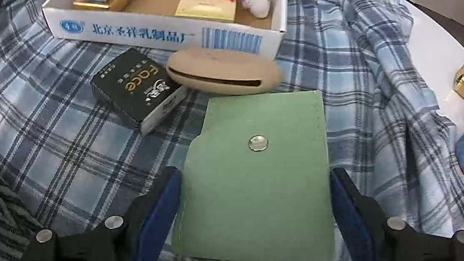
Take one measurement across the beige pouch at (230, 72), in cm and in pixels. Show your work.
Actual size ≈ 7.6 cm
Endpoints: (166, 65), (282, 79)
Apparent size = √((282 − 166)² + (79 − 65)²) = 117 px
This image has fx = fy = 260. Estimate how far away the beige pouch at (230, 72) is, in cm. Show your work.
Depth = focal length × actual size / apparent size = 260 × 7.6 / 117 = 16.9 cm
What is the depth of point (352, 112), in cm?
20.6
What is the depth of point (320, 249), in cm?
9.2
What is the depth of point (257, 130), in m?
0.13
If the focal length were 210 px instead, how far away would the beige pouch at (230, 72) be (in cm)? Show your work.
Depth = focal length × actual size / apparent size = 210 × 7.6 / 117 = 13.6 cm
